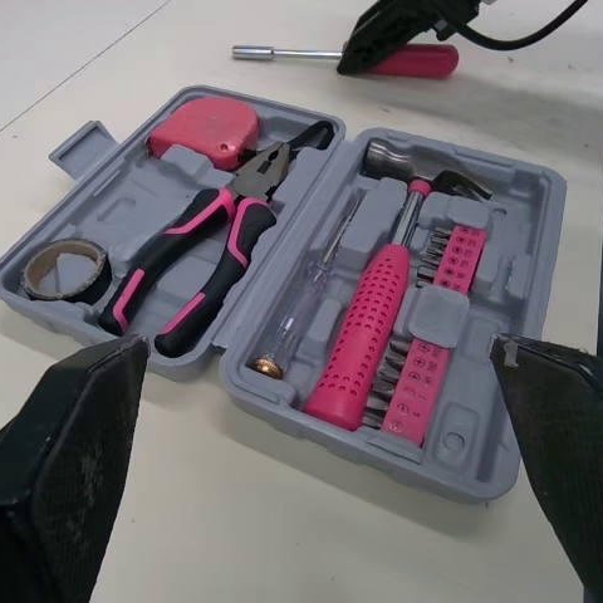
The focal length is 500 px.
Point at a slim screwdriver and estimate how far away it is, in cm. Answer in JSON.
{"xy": [434, 62], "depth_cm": 35.7}
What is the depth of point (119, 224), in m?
0.277
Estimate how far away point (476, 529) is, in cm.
18.3
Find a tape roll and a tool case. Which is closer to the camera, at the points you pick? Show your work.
Tape roll: pixel (45, 260), depth ≈ 25.7 cm
Tool case: pixel (130, 194), depth ≈ 29.2 cm
Compare the depths: 25.7 < 29.2
Closer to the camera: tape roll
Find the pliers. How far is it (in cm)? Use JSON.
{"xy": [239, 204], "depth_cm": 26.8}
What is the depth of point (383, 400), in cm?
20.5
